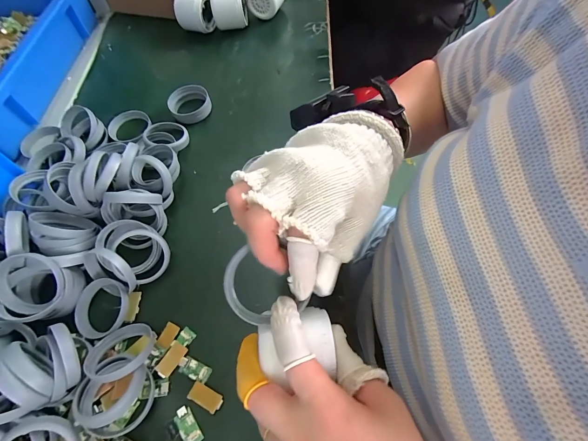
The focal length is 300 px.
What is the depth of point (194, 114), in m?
0.428
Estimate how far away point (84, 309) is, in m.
0.309
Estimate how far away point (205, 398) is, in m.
0.277
